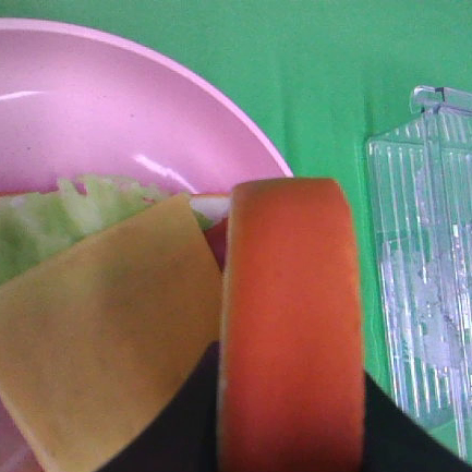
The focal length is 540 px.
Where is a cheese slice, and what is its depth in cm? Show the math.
Position in the image: (87, 342)
Edge pixels: (4, 403), (217, 269)
Size in pixels = √((217 - 4)² + (403 - 269)²) = 252 px
Real size ≈ 7.6 cm
Distance from the camera = focal length · real size / size in pixels = 540 · 7.6 / 252 = 16.3 cm
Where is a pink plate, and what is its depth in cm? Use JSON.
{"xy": [37, 103], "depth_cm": 18.5}
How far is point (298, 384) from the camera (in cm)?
7.2
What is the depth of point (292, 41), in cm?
28.2
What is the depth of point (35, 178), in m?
0.187
